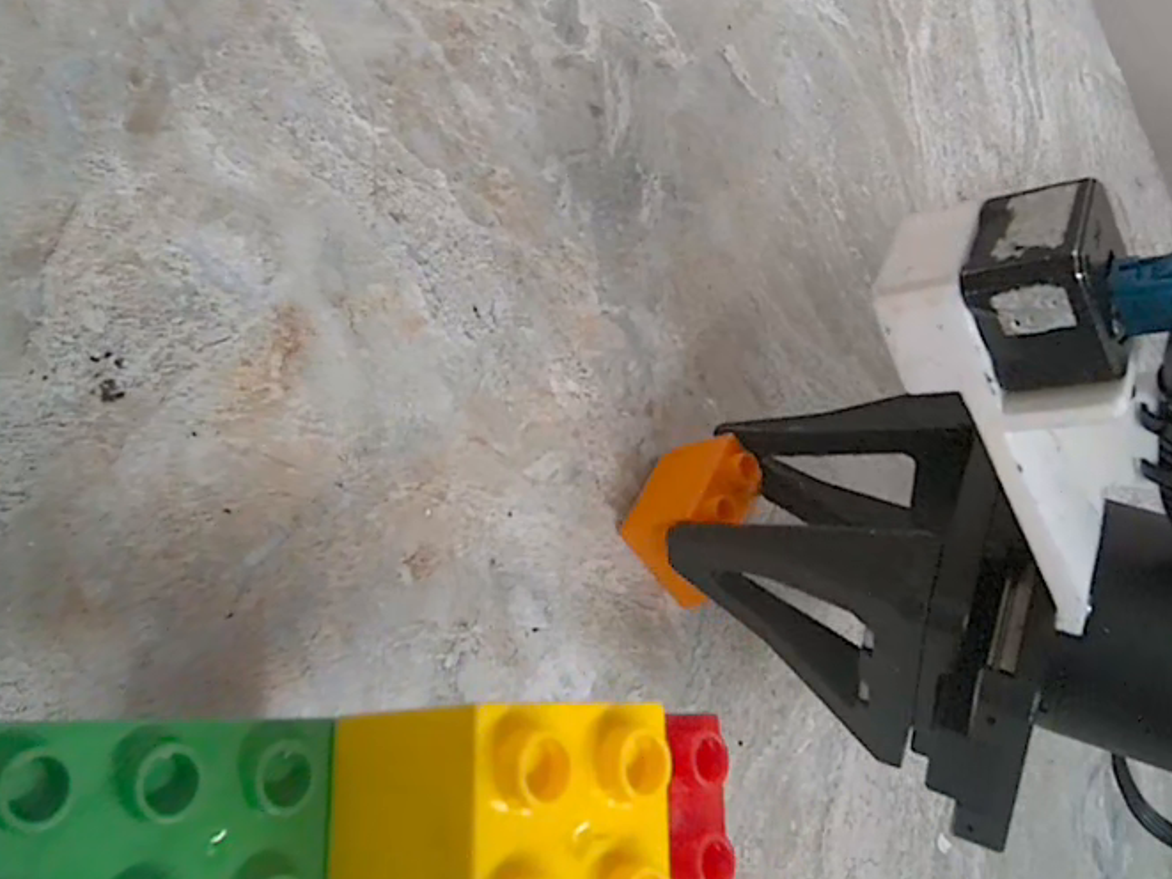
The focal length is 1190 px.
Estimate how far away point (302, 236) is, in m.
0.295
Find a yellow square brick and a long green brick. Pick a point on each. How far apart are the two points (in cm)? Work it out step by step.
Yellow square brick: pixel (499, 814), depth ≈ 14.2 cm
Long green brick: pixel (119, 858), depth ≈ 14.6 cm
Difference in the image plane ≈ 4.8 cm
Depth difference = 14.6 - 14.2 = 0.4 cm
Distance = sqrt(difference in the image plane^2 + depth difference^2) = sqrt(4.8^2 + 0.4^2) = 4.8 cm
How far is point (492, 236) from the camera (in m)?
0.335
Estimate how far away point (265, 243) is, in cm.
28.8
